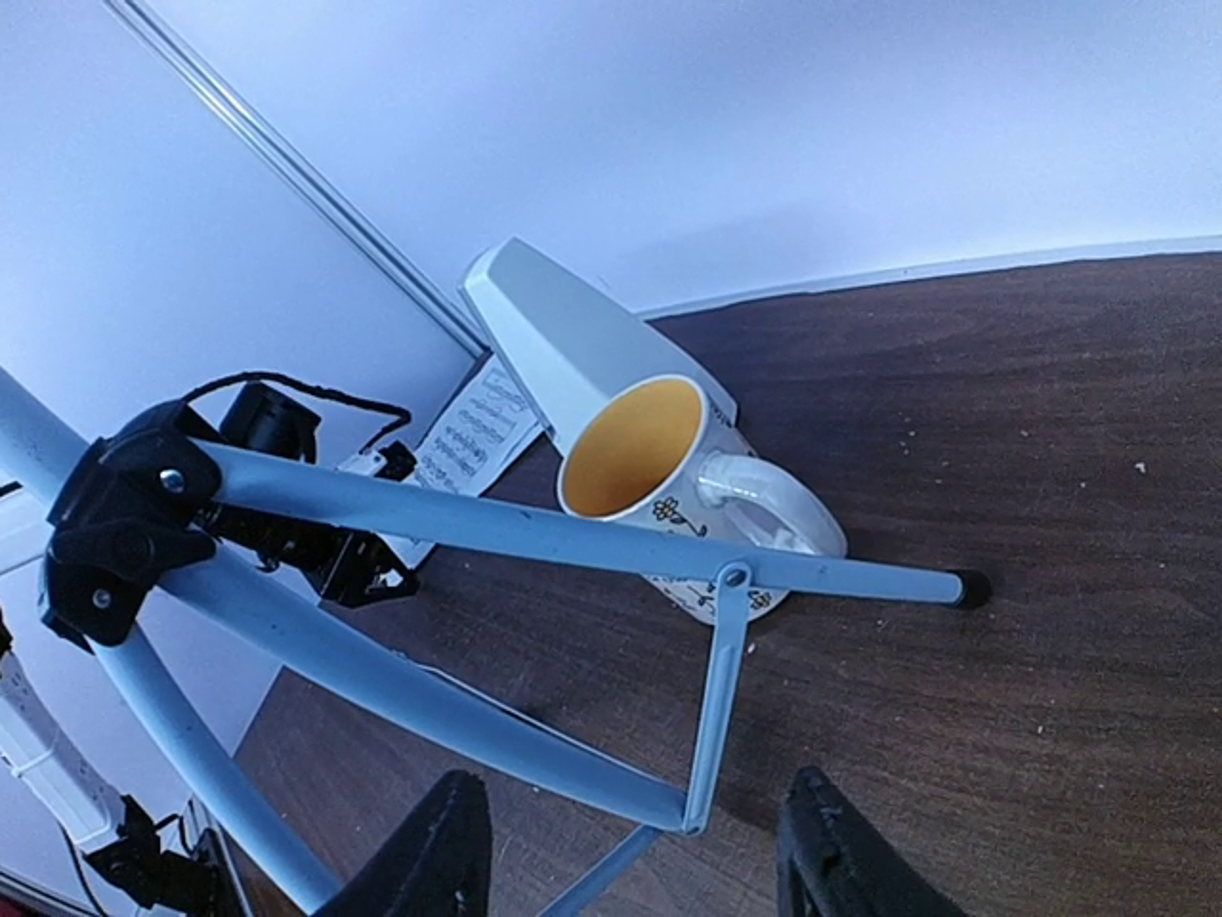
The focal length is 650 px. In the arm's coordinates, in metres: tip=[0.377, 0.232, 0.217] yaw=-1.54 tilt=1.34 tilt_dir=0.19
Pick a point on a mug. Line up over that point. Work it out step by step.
Mug: at (707, 497)
Spot straight below the gripper: (926, 904)
Offset right in the picture: about -0.025 m
Offset up in the picture: about 0.167 m
Picture right, in the arm's axes = (cos(yaw), sin(yaw)) = (cos(-1.54), sin(-1.54)) = (0.031, -1.000)
Picture up, in the arm's axes = (-sin(yaw), cos(yaw)) = (1.000, 0.031)
Move = offset right * picture right + offset up * picture up = -0.025 * (0.031, -1.000) + 0.167 * (1.000, 0.031) = (0.166, 0.030) m
Target = tip + move = (0.377, 0.232) + (0.166, 0.030) = (0.543, 0.262) m
Distance to move = sqrt(0.166^2 + 0.030^2) = 0.169 m
Lined up before moving (within 0.02 m)? 0.169 >= 0.02, so no
